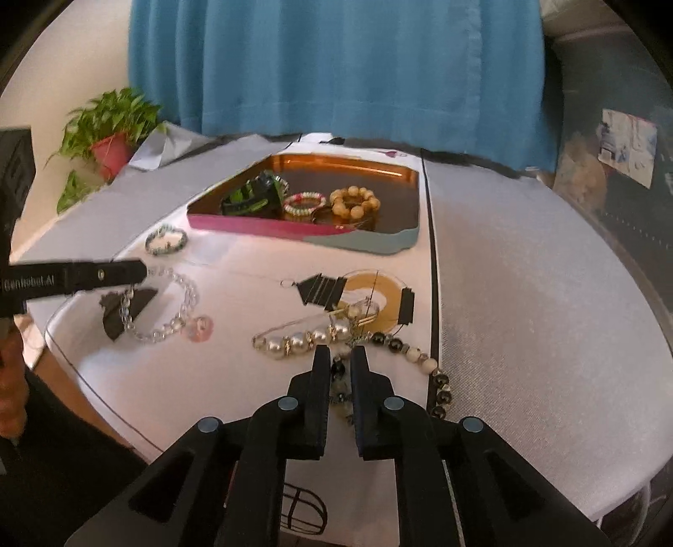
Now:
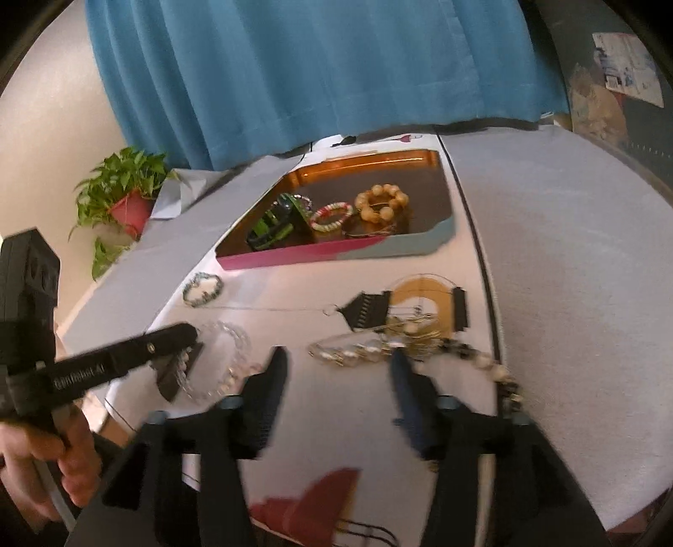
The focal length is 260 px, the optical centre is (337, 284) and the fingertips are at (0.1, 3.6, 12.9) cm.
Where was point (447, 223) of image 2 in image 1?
[411, 232]
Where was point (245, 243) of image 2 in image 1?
[218, 206]
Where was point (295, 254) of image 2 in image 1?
[263, 227]
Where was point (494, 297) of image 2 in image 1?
[440, 304]
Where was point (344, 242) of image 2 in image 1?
[312, 227]
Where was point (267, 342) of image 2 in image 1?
[217, 299]
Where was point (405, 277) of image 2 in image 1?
[362, 269]
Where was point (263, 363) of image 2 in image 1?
[210, 316]
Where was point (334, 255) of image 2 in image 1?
[300, 236]
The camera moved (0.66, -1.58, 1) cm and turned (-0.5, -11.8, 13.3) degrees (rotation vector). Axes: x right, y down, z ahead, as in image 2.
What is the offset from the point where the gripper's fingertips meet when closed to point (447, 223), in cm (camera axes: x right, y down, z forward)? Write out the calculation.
Same point in image 1: (411, 232)
Lens distortion: too large to triangulate
Depth ~ 17.5 cm
Right of the camera ~ 8.0 cm
Down from the camera ~ -4.5 cm
From the fingertips = (right, down, depth) - fingertips = (8.0, -4.5, 17.5) - (0.1, 3.6, 12.9) = (7.9, -8.1, 4.6) cm
Would closing now pinch that exact spot? no
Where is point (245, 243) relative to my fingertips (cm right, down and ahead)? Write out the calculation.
Same point in image 1: (218, 206)
Lens distortion: too large to triangulate
Depth ~ 29.6 cm
Right of the camera ~ -11.2 cm
Down from the camera ~ -4.9 cm
From the fingertips = (right, down, depth) - fingertips = (-11.2, -4.9, 29.6) - (0.1, 3.6, 12.9) = (-11.3, -8.5, 16.7) cm
Would closing now pinch that exact spot? no
